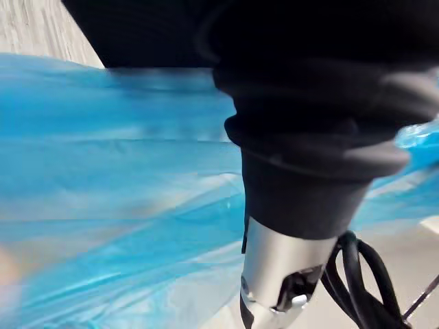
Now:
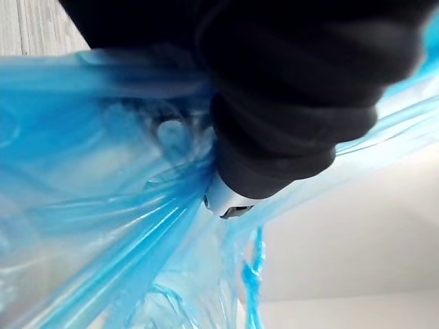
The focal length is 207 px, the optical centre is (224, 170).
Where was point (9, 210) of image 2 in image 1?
out of view
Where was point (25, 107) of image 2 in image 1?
out of view
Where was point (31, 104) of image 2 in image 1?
out of view
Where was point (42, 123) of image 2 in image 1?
out of view
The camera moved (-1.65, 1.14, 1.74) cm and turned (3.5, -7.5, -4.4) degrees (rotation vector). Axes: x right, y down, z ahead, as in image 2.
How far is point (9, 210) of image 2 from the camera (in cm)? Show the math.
Same point in image 1: out of view, so can't triangulate
Depth ≈ 12.5 cm
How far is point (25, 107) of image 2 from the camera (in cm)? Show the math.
Same point in image 1: out of view, so can't triangulate
Depth ≈ 11.6 cm
